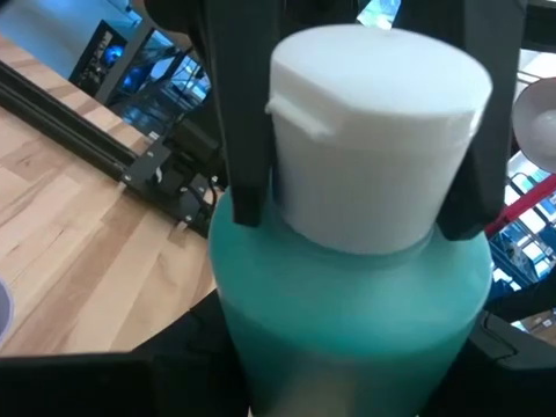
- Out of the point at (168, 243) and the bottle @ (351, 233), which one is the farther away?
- The point at (168, 243).
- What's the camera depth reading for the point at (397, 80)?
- 45 mm.
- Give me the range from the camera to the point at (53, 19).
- 2743 mm.
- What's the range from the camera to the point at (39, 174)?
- 495 mm.
